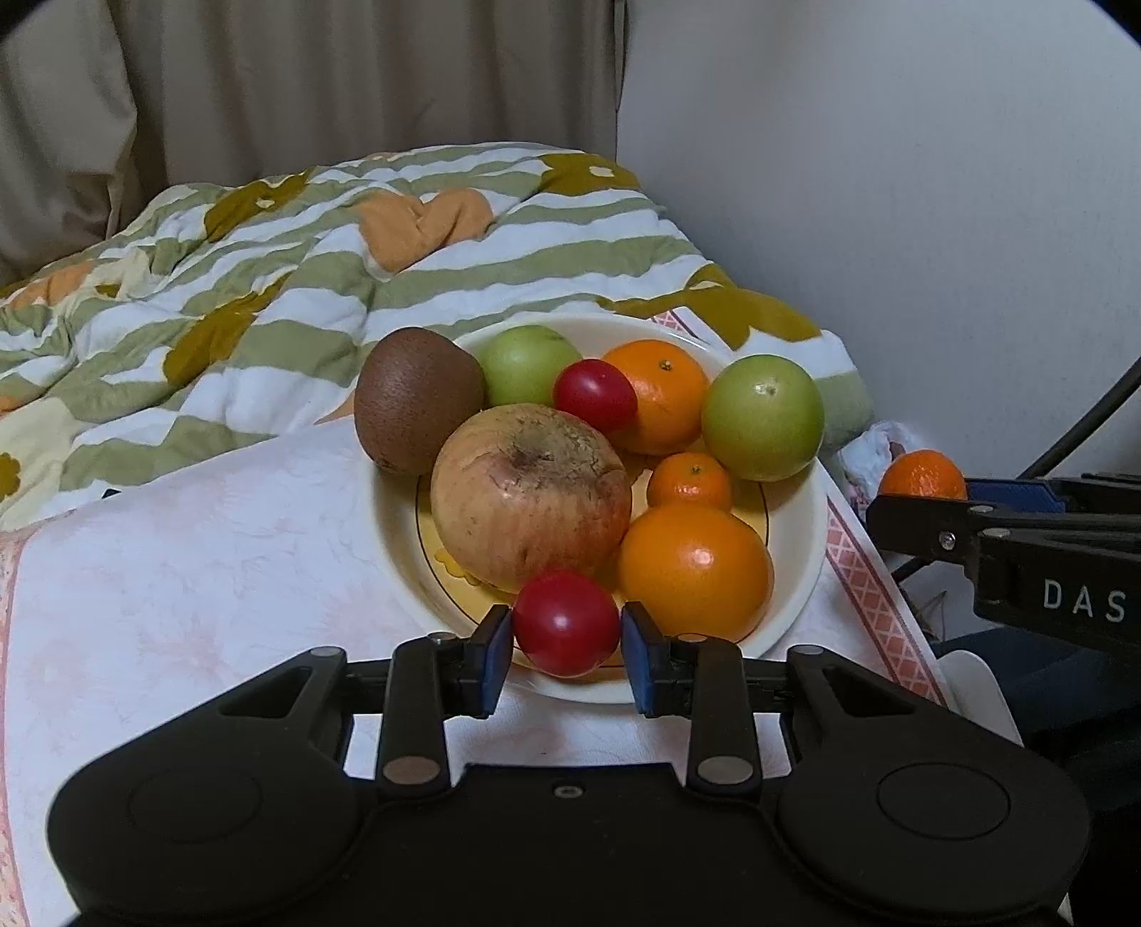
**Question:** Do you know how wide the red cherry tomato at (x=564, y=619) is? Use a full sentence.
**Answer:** Width-wise, the red cherry tomato at (x=564, y=619) comes in at 3.1 cm.

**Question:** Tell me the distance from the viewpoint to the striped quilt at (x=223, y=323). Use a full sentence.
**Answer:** The distance from the camera to the striped quilt is 54.6 cm.

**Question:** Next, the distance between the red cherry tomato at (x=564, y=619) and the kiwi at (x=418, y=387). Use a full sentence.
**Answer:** Going straight from the red cherry tomato at (x=564, y=619) to the kiwi at (x=418, y=387) covers 10.9 cm.

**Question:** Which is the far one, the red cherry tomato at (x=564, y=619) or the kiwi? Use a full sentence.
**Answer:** Between the red cherry tomato at (x=564, y=619) and the kiwi, the more distant from the lens is the kiwi.

